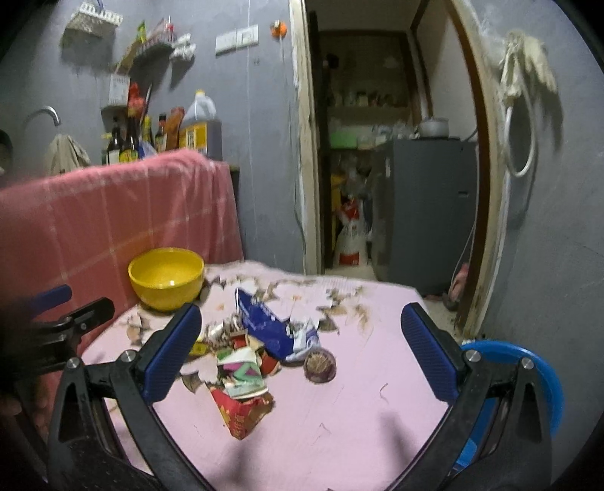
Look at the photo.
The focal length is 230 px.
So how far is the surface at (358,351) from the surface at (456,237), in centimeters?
Somewhere around 109.3 centimeters.
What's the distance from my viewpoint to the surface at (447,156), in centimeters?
Roughly 91.0 centimeters.
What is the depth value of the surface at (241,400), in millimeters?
I'd say 156 millimeters.
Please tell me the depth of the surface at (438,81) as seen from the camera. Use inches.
About 44.6 inches.
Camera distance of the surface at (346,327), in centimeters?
I'd estimate 26.8 centimeters.
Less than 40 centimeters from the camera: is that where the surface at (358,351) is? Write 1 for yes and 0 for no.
1
